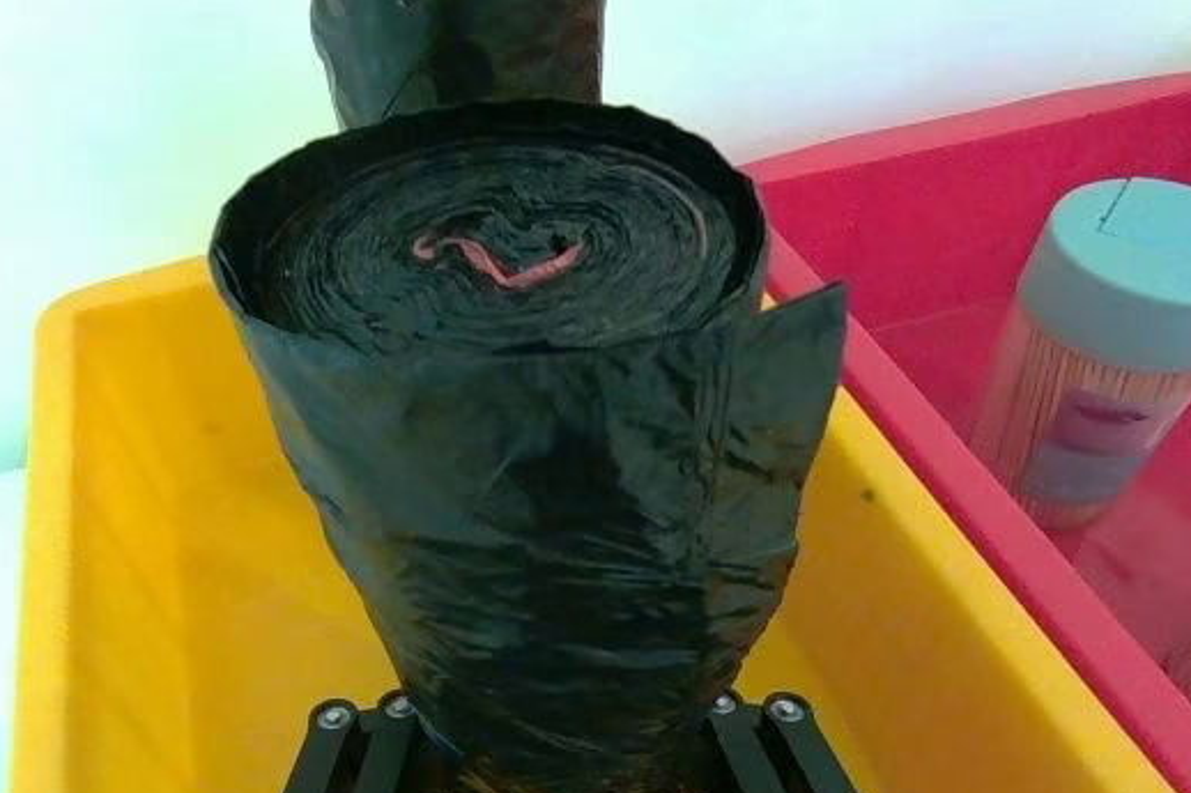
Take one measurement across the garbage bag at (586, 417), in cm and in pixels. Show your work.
Physical size: about 8.1 cm
Opposite edges: (439, 111), (718, 693)
Size in pixels = sqrt((718 - 439)^2 + (693 - 111)^2) = 645 px
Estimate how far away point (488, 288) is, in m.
0.090
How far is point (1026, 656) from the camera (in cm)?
15.6
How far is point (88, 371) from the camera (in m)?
0.247
